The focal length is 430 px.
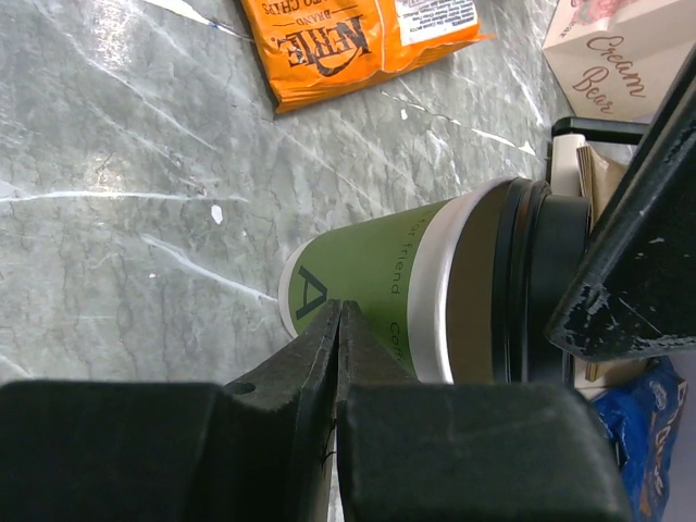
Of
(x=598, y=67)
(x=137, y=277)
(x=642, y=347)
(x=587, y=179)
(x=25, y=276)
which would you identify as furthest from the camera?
(x=598, y=67)

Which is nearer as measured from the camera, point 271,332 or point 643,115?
point 271,332

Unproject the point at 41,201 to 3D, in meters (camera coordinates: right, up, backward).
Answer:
(-0.109, 0.020, -0.147)

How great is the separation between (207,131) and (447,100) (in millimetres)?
182

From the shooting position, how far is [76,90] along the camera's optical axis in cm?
15.5

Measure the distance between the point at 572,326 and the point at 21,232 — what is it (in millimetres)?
170

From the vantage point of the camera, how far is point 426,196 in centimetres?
28.4

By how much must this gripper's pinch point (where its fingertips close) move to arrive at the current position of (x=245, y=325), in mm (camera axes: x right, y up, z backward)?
(-46, -13, -48)

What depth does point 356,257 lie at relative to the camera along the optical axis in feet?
0.517

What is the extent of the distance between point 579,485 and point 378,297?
110mm

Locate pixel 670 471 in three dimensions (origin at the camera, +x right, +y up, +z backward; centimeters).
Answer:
(35.5, -24.0, -47.8)

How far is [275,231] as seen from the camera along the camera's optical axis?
208 millimetres

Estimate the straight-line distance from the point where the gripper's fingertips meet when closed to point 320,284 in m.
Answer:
0.027

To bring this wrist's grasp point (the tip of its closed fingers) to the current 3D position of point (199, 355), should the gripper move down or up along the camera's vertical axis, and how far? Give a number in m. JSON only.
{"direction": "down", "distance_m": 0.023}

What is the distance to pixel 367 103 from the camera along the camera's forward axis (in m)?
0.250

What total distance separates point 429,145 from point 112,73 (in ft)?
0.620

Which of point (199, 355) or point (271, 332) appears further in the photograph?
point (271, 332)

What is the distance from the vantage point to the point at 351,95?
242 millimetres

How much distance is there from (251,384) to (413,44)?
0.759ft

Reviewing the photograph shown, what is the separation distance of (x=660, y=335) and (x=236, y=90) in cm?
18.6

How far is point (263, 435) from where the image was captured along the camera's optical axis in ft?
0.159

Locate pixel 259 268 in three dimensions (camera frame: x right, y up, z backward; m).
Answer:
(-0.046, -0.005, -0.202)

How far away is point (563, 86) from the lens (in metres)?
0.423

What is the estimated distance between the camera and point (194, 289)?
7.16 inches

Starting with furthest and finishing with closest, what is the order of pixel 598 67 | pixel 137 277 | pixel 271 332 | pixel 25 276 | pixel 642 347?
pixel 598 67, pixel 271 332, pixel 137 277, pixel 25 276, pixel 642 347

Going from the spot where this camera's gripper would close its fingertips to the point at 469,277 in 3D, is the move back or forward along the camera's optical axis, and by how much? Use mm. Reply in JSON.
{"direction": "back", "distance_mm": 31}

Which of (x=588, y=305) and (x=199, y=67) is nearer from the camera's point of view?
(x=588, y=305)
